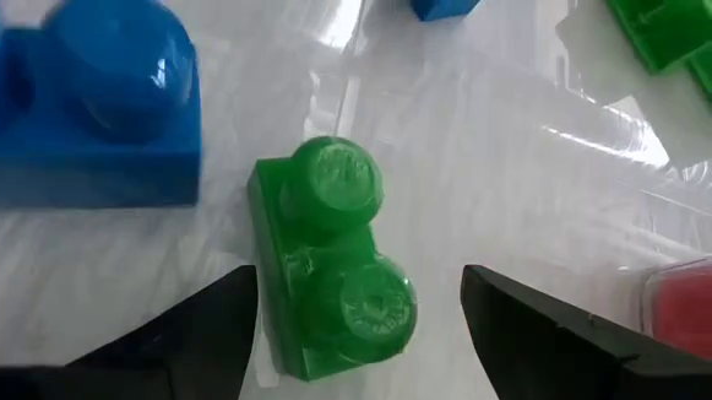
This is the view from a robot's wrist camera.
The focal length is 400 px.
Query: Is the bigger blue block at <63, 117> sitting left or right of the green two-stud block at <330, 255> in the photo?
Result: Left
Query: To get to the bigger blue block at <63, 117>, what vertical direction in the photo does the green two-stud block at <330, 255> need to move in?
Result: Up
